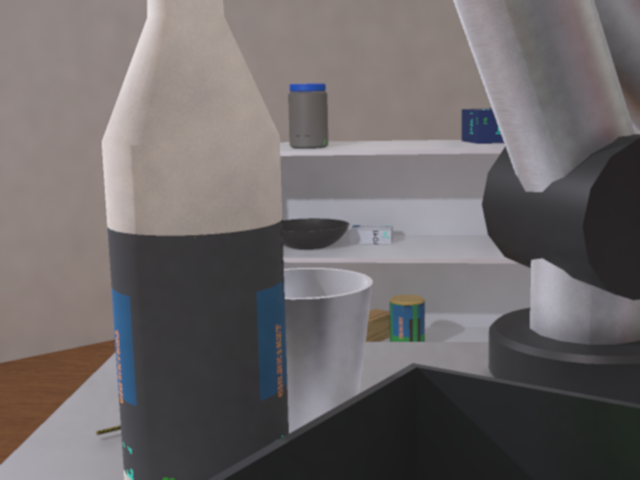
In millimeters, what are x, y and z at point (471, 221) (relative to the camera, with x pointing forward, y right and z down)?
(1931, 340, -41)

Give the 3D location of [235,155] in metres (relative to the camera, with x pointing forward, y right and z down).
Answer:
(0.343, -0.034, -0.034)

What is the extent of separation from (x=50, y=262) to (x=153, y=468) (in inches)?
120.60

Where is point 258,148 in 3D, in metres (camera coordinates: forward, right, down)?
(0.351, -0.025, -0.037)

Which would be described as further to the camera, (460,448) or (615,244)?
(615,244)

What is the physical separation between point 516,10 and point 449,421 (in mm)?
253

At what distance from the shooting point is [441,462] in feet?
1.341

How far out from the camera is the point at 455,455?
0.404 m

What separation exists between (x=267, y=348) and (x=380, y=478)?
8.2 centimetres

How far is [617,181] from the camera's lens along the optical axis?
20.71 inches

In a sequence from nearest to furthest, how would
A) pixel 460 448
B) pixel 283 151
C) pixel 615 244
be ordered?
pixel 460 448 → pixel 615 244 → pixel 283 151

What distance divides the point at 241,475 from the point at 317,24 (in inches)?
146.83

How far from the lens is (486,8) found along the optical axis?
20.48 inches

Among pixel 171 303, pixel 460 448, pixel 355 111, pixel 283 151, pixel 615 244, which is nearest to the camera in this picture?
pixel 171 303

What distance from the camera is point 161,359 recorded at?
35.2 cm

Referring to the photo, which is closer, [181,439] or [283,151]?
[181,439]

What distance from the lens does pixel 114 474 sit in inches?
18.59

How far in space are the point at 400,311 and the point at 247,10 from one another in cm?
223.8

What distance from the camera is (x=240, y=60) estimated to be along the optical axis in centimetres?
36.0

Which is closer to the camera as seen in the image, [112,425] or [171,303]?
[171,303]

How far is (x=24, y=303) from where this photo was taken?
323.4 cm

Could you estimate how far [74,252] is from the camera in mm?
3327

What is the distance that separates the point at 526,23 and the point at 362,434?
277 mm
